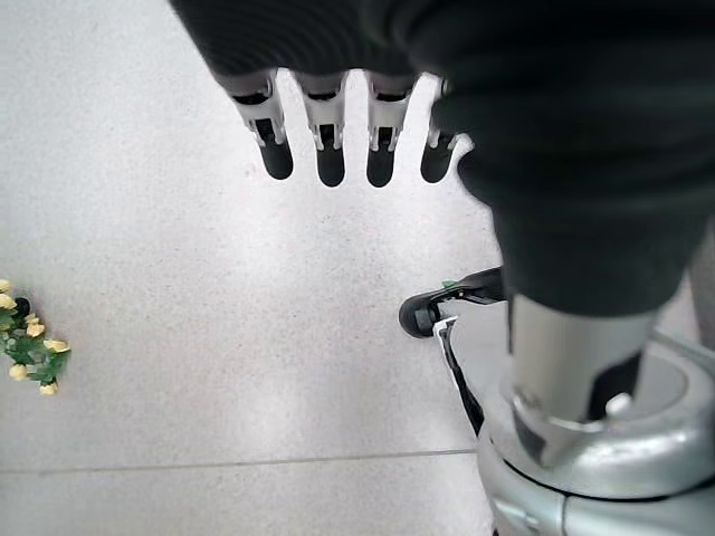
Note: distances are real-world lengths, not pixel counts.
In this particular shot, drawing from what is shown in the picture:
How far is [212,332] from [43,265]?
0.312 m

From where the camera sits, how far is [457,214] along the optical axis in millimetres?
486

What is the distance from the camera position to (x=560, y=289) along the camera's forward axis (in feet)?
0.207

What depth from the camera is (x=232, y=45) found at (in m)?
0.071

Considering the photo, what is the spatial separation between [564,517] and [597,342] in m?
0.074

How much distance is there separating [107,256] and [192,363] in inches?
8.61

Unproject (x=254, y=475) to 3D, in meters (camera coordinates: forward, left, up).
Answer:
(0.484, 0.153, -0.260)

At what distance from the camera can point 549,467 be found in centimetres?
10.5

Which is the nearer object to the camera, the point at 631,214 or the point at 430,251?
the point at 631,214

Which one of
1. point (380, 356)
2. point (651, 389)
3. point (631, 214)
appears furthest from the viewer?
point (380, 356)

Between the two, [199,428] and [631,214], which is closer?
[631,214]

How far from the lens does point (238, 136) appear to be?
534mm

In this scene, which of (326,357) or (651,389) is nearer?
(651,389)

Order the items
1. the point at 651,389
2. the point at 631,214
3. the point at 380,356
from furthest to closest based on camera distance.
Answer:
the point at 380,356
the point at 651,389
the point at 631,214

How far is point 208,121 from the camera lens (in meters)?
0.541

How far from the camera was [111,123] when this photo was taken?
0.560m

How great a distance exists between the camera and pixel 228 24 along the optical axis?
0.067m

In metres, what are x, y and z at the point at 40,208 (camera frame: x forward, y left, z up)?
(0.565, 0.526, 0.128)

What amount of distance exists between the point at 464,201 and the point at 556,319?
450 millimetres

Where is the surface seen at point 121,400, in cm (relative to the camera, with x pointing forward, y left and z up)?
(51.7, 36.0, -16.7)

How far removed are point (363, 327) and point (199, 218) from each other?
11.78 inches

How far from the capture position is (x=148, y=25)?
56.6 cm

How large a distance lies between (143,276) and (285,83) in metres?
0.365
